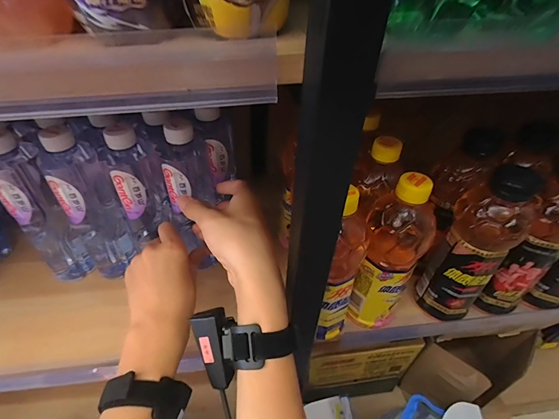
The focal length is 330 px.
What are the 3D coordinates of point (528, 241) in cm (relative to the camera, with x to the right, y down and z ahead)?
(27.5, 3.5, 38.3)

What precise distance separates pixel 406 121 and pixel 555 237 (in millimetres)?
205

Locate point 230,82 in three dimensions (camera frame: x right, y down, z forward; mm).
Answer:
(-29, -73, 188)

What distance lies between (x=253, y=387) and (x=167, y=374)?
9.0cm

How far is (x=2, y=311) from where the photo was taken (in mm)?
437

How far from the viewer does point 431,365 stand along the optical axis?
1.919ft

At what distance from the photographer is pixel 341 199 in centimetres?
22.6

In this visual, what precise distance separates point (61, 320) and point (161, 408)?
23.9 cm

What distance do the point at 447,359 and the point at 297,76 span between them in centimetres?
55.0

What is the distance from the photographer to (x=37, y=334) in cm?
41.5

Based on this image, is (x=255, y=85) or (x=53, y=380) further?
(x=53, y=380)

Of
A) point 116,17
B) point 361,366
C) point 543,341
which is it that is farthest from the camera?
point 543,341

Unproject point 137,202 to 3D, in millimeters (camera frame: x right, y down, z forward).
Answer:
(-171, -8, 386)

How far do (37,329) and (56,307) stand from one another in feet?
0.112

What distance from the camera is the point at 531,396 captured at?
0.734 meters

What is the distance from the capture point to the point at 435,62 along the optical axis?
0.666 ft

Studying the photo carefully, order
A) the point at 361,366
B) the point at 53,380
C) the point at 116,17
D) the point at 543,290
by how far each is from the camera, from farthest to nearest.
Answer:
1. the point at 361,366
2. the point at 543,290
3. the point at 53,380
4. the point at 116,17

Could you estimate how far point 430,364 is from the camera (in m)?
0.586

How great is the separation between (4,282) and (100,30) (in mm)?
471

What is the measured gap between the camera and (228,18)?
18.2 centimetres

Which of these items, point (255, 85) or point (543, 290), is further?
point (543, 290)

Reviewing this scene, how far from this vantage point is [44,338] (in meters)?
0.411

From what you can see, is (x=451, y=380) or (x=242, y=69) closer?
(x=242, y=69)
